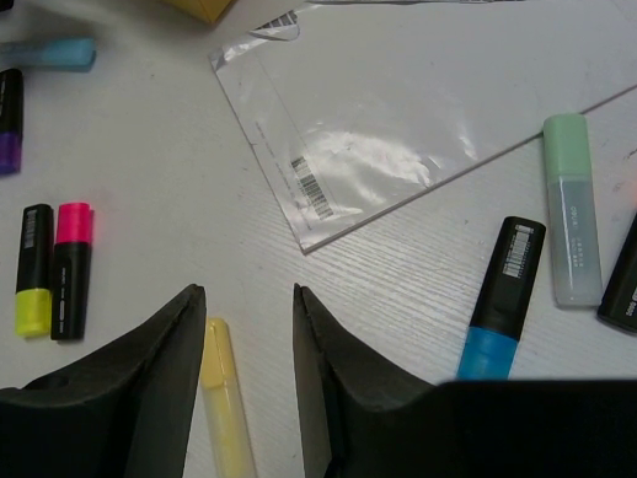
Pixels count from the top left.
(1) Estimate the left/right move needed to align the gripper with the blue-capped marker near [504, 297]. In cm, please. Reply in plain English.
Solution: For the blue-capped marker near [504, 297]: 14.2 centimetres right.
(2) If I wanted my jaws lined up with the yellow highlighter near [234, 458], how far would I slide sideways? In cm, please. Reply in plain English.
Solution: 1.5 centimetres left to line up with the yellow highlighter near [234, 458].
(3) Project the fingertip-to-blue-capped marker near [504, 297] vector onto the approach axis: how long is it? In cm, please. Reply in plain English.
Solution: Around 7.0 centimetres to go.
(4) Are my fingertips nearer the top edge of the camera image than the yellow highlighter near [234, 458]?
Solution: Yes.
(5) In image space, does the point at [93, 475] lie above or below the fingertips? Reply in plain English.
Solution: The point at [93, 475] appears below the fingertips in the picture.
